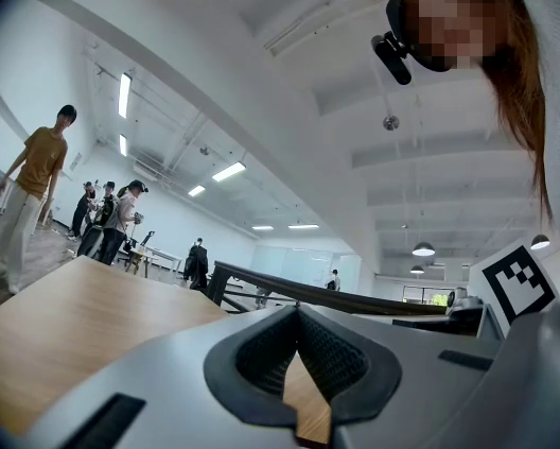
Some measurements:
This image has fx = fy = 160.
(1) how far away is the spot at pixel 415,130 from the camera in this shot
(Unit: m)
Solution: 1.97 m
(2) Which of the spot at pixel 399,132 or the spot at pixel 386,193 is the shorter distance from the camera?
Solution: the spot at pixel 399,132
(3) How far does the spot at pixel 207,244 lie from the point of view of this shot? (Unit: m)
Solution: 5.66 m
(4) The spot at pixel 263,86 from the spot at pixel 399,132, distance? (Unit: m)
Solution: 2.37 m
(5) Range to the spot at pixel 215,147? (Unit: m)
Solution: 3.75 m
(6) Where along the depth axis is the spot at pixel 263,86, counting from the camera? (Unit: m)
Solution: 1.52 m
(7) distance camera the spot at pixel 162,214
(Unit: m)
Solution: 4.84 m
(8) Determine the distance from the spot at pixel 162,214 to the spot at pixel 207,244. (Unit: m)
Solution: 1.85 m
